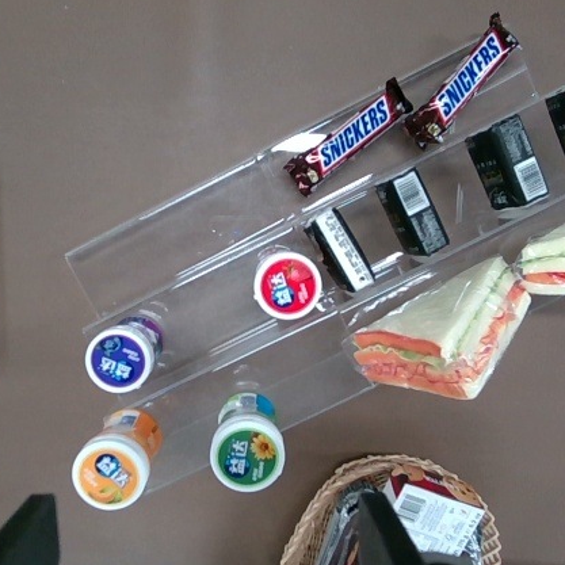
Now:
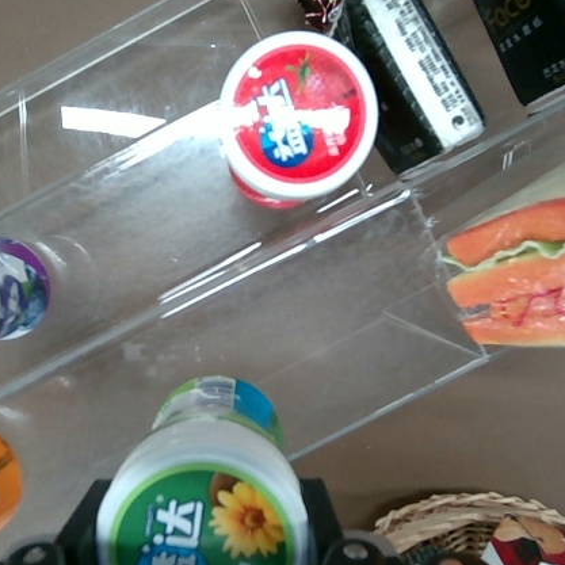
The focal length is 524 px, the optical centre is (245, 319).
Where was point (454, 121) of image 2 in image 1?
[360, 278]
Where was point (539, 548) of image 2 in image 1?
[408, 478]
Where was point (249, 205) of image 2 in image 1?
hidden
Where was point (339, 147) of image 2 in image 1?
[305, 299]
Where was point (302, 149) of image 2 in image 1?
[289, 300]
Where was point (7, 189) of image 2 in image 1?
[124, 273]
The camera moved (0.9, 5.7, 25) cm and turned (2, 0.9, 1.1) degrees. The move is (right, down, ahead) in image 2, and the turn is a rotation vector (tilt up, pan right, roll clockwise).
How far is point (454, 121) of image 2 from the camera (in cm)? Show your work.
In image 1: (360, 278)
Lens distortion: small
Corrected for the turn = (360, 278) rotated by (-2, -0.9, -1.1) degrees = (351, 294)
Disparity in y = 294 - 121 = 173 px
Pixels from centre = 294 - 319 = -25 px
Depth = (focal length * move down - pixels from centre * move ahead) / disparity = (524 * 5.7 - (-25) * 25) / 173 = (2986.8 - (-625)) / 173 = 3611.8 / 173 = 20.9 cm
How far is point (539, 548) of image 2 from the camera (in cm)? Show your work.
In image 1: (408, 478)
Lens distortion: small
Corrected for the turn = (408, 478) rotated by (-2, -0.9, -1.1) degrees = (404, 494)
Disparity in x = 404 - 539 = -135 px
Pixels from centre = 404 - 245 = 159 px
Depth = (focal length * move right - pixels from centre * move ahead) / disparity = (524 * 0.9 - 159 * 25) / (-135) = (471.6 - 3975) / (-135) = -3503.4 / (-135) = 26.0 cm
